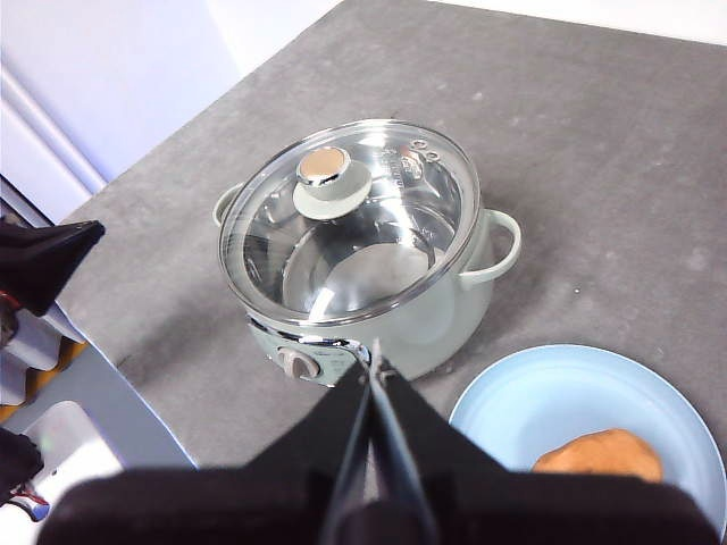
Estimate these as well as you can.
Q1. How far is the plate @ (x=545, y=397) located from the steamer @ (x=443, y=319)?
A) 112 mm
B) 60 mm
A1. A

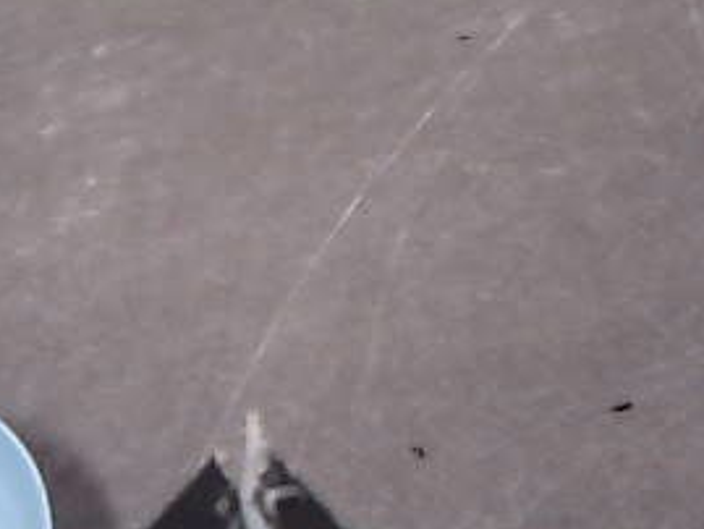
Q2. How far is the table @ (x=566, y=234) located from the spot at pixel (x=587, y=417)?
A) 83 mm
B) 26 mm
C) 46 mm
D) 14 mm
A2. A

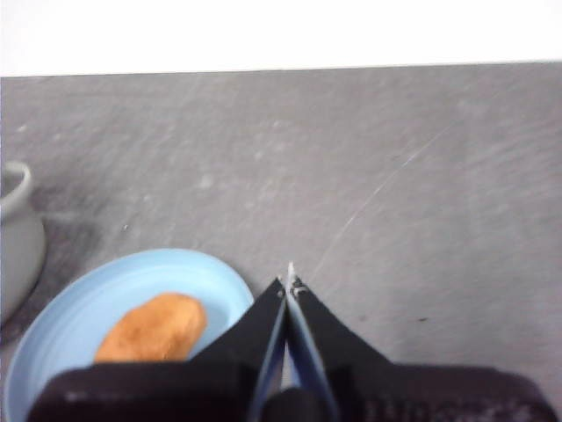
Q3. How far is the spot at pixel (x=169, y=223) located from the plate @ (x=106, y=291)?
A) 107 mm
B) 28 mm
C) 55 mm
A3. A

